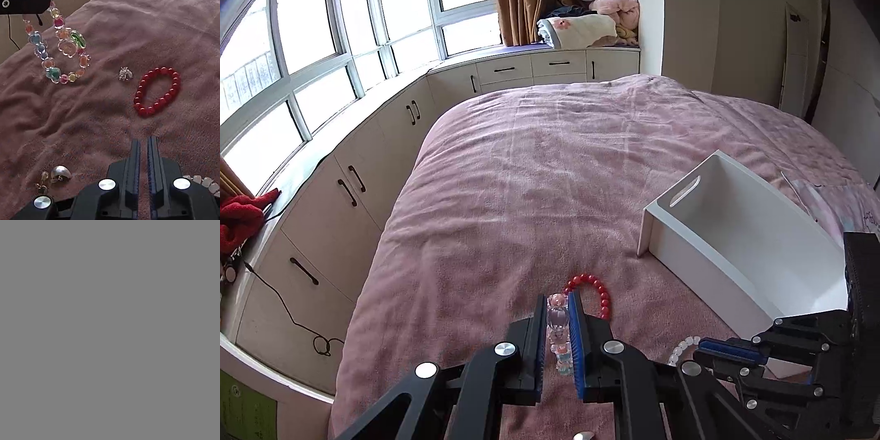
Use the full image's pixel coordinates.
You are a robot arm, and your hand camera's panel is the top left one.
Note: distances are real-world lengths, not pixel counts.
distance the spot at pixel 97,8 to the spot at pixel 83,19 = 4.2 cm
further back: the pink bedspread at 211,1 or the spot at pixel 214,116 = the pink bedspread at 211,1
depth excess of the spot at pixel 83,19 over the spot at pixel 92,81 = 11.9 cm
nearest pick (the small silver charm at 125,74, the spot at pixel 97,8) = the small silver charm at 125,74
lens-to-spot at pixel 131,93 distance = 27.7 cm
